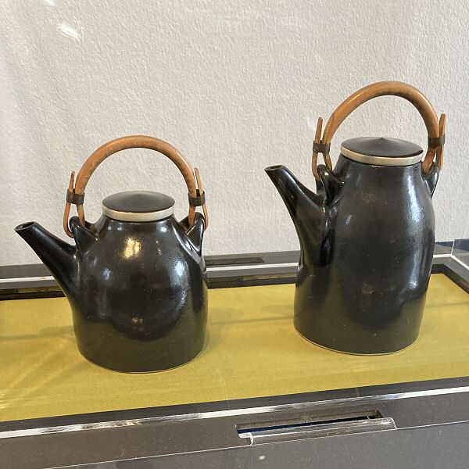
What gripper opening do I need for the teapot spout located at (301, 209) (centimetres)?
Looks like 3.6 centimetres.

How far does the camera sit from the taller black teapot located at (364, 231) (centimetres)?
91.4 centimetres from the camera.

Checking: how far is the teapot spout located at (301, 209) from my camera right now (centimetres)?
Somewhere near 94.4 centimetres.

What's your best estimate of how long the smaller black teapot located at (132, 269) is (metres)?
Around 0.220 metres, longest side.

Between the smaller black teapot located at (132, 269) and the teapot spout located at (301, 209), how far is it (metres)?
About 0.184 metres.

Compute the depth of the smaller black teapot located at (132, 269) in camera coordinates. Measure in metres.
That's 0.878 metres.

